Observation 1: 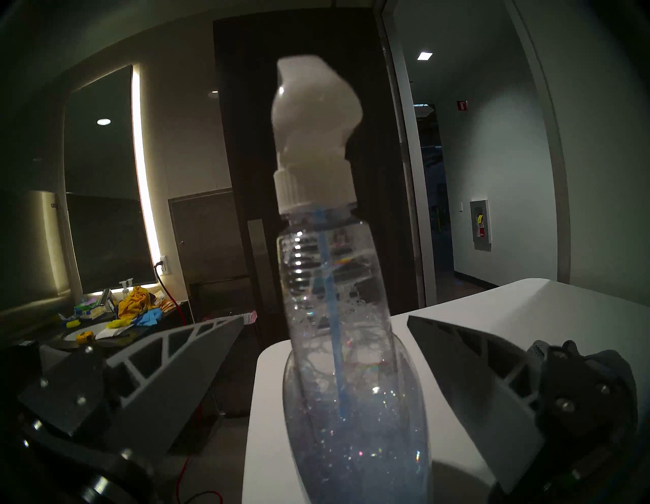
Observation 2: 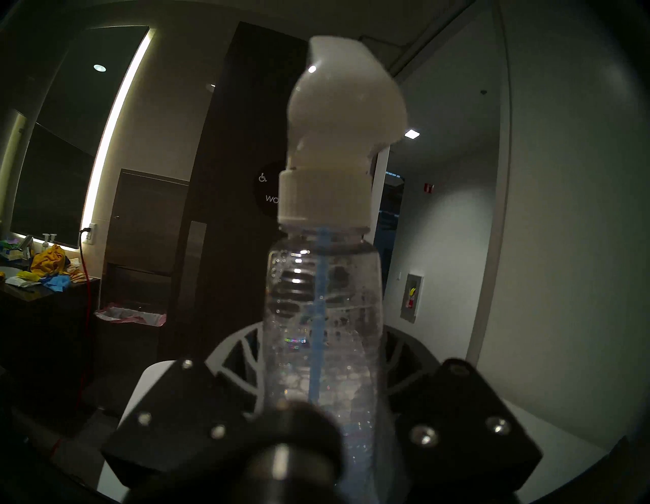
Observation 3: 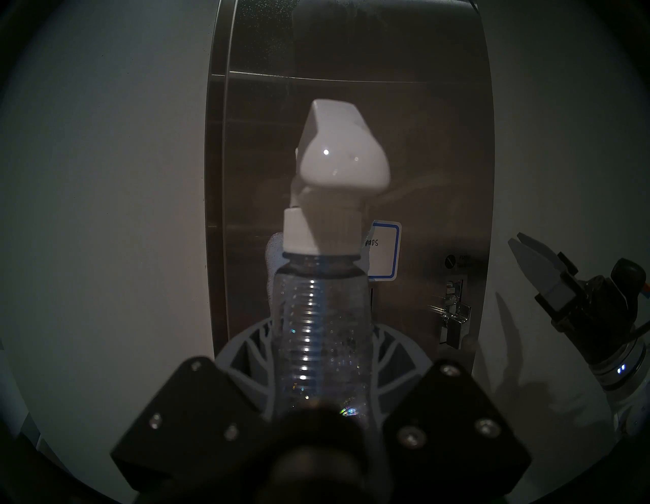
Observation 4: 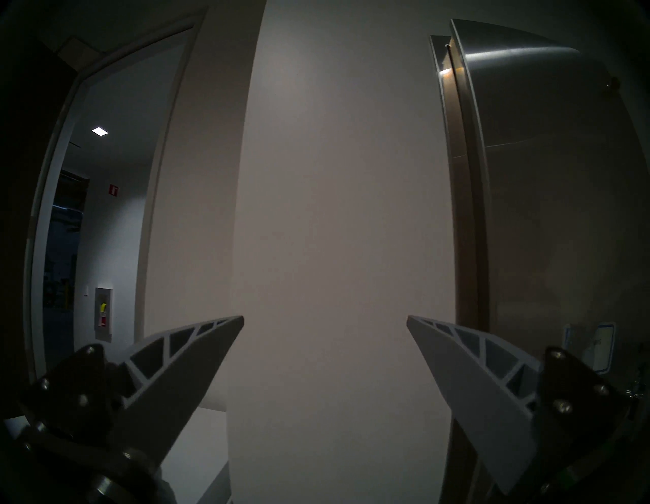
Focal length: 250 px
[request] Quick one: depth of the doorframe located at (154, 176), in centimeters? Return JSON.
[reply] {"estimate_cm": 70}
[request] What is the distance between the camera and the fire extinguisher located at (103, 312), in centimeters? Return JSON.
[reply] {"estimate_cm": 258}
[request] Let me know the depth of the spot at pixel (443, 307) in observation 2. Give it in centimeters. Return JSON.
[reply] {"estimate_cm": 278}
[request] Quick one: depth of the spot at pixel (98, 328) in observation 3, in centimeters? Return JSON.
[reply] {"estimate_cm": 20}
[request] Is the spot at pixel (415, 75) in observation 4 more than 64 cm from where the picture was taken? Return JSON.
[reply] {"estimate": false}
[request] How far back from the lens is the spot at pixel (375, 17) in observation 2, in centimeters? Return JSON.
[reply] {"estimate_cm": 106}
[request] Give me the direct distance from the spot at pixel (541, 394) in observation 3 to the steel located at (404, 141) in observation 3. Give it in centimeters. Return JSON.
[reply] {"estimate_cm": 65}
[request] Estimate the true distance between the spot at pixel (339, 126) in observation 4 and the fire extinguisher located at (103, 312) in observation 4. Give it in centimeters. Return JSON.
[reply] {"estimate_cm": 363}
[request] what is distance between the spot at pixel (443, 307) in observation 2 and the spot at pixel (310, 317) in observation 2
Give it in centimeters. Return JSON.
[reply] {"estimate_cm": 310}
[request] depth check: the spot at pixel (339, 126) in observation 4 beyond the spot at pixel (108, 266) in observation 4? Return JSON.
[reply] {"estimate": false}
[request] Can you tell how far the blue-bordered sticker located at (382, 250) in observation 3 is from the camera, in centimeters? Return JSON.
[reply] {"estimate_cm": 24}
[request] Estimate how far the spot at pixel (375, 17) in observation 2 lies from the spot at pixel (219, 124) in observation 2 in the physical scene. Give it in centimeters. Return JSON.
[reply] {"estimate_cm": 97}
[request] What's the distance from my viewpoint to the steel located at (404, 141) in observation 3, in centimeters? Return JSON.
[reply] {"estimate_cm": 23}
